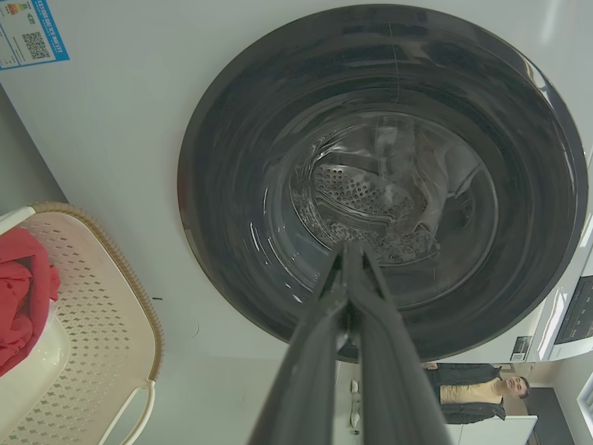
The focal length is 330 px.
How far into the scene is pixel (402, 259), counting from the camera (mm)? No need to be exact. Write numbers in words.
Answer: Four hundred seventy-one millimetres
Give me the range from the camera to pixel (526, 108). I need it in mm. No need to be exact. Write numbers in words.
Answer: Two hundred seventy-five millimetres
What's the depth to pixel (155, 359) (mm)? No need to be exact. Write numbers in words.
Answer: Four hundred ninety-two millimetres
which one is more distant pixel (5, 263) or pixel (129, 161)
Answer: Pixel (129, 161)
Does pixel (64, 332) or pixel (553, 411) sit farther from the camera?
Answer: Pixel (553, 411)
